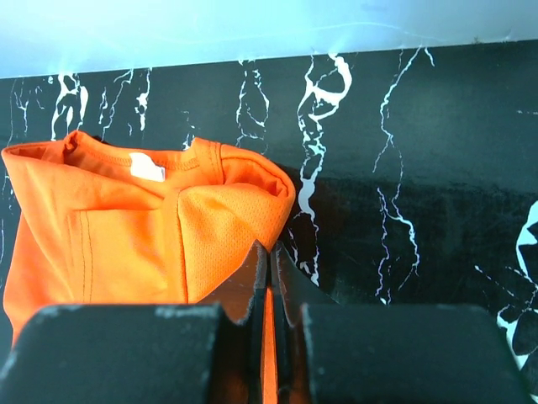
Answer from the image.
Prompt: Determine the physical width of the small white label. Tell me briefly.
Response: I'd estimate 0.6 in.

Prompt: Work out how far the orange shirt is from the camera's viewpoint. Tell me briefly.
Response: About 8.5 in from the camera.

